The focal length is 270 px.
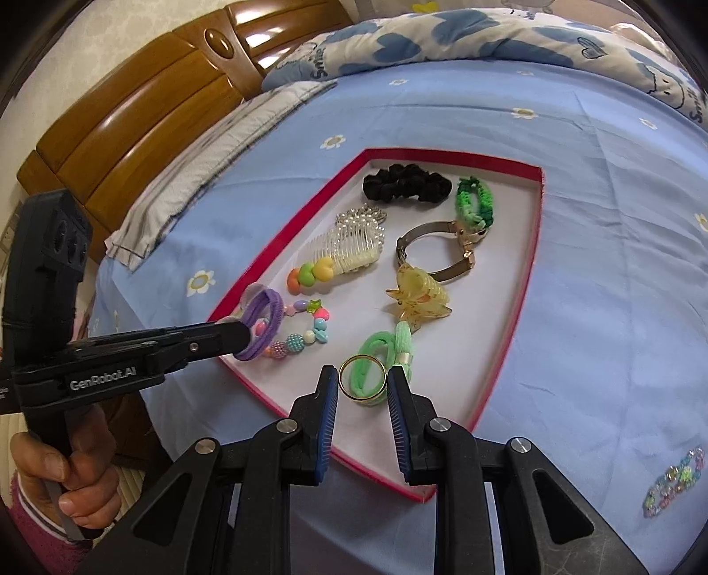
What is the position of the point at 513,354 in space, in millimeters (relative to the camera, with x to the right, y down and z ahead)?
(98, 32, 152)

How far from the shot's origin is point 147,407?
23.0cm

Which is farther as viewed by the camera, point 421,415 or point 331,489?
point 331,489

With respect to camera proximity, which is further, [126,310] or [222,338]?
[126,310]

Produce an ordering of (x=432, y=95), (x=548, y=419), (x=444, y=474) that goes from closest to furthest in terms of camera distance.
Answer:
(x=444, y=474) → (x=548, y=419) → (x=432, y=95)

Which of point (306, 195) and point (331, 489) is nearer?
point (331, 489)

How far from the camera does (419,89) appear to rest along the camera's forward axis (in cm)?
43.4

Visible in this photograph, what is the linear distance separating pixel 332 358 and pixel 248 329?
62 millimetres

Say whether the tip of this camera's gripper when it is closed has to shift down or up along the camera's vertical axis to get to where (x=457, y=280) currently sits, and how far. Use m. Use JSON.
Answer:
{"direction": "up", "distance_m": 0.054}

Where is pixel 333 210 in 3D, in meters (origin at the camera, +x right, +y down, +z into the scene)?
(-0.029, -0.103, 0.288)

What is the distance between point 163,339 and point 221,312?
0.118 metres

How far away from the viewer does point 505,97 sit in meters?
0.333

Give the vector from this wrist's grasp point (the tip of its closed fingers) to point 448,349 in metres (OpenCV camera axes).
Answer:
(0.056, -0.007, 0.038)

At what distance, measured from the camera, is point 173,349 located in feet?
0.357

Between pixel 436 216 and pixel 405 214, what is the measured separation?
0.100 feet

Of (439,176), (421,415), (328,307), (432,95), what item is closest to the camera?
(421,415)

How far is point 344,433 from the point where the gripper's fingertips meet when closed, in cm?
5.4

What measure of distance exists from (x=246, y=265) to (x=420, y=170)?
0.704 feet

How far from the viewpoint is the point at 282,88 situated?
1.983 feet

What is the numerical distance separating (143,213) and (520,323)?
0.694m

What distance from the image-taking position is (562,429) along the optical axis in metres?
0.115

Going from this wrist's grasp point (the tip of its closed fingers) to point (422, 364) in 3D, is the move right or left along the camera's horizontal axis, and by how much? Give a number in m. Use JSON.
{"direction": "right", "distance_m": 0.039}

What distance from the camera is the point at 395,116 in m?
0.385

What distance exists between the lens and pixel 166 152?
660 millimetres

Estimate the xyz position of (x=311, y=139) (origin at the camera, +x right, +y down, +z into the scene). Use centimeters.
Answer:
(-9.0, -30.4, 43.4)

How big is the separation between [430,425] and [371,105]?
573 mm

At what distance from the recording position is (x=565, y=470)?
0.100 meters
